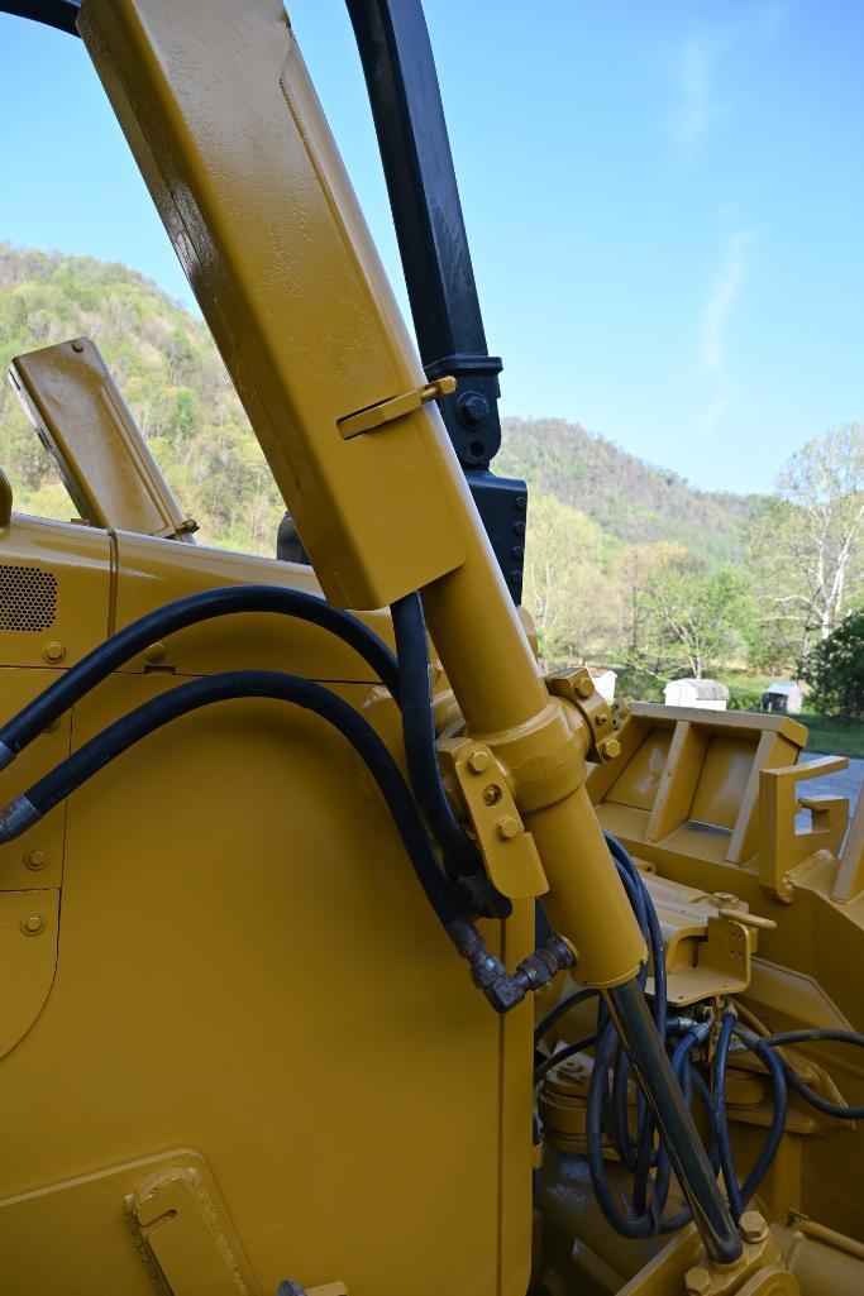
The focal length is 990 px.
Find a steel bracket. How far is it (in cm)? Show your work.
Location: (495, 818)
Endpoints: (457, 737), (529, 895)
Size in pixels = √((529 − 457)² + (895 − 737)²) = 174 px
Physical size ≈ 24.0 cm
Depth = focal length × physical size ÷ size in pixels = 990 × 24.0 ÷ 174 = 136.6 cm
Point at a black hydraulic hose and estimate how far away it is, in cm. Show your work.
Location: (424, 741)
Endpoints: (396, 602), (497, 916)
Size in pixels = √((497 − 396)² + (916 − 602)²) = 330 px
Physical size ≈ 44.5 cm
Depth = focal length × physical size ÷ size in pixels = 990 × 44.5 ÷ 330 = 133.5 cm
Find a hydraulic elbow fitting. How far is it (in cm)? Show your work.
Location: (497, 971)
Endpoints: (459, 952), (571, 966)
Size in pixels = √((571 − 459)² + (966 − 952)²) = 113 px
Physical size ≈ 16.6 cm
Depth = focal length × physical size ÷ size in pixels = 990 × 16.6 ÷ 113 = 145.4 cm
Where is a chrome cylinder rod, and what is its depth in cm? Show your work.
Location: (673, 1122)
Endpoints: (619, 986), (730, 1261)
Size in pixels = √((730 − 619)² + (1261 − 986)²) = 297 px
Physical size ≈ 49.7 cm
Depth = focal length × physical size ÷ size in pixels = 990 × 49.7 ÷ 297 = 165.7 cm
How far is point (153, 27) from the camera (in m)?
1.077
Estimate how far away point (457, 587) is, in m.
1.334
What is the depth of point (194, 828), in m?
1.419
